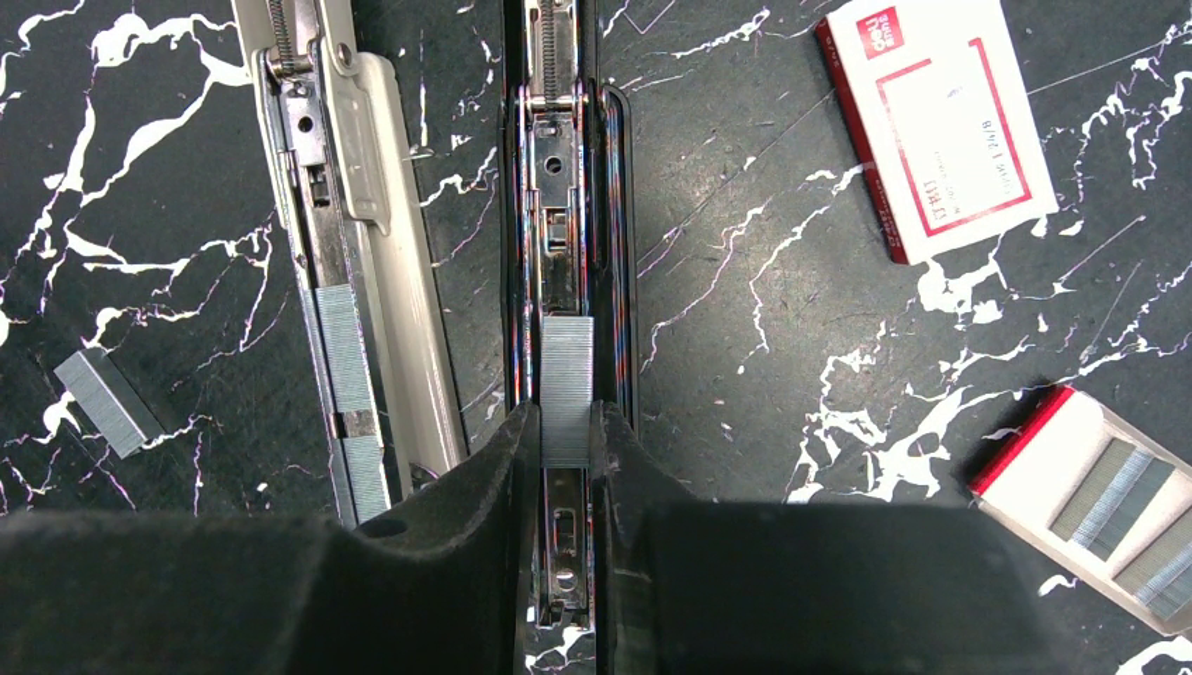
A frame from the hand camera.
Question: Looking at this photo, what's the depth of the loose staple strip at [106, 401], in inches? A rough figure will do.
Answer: It's 8 inches away.

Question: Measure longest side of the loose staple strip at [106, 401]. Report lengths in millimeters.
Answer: Around 36 millimeters long.

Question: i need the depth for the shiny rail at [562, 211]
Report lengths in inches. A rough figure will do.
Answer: It's about 6 inches away.

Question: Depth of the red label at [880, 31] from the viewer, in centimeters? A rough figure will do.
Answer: It's roughly 15 centimeters from the lens.

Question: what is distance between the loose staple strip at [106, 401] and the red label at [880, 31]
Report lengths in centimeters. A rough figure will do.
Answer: 25 centimeters or so.

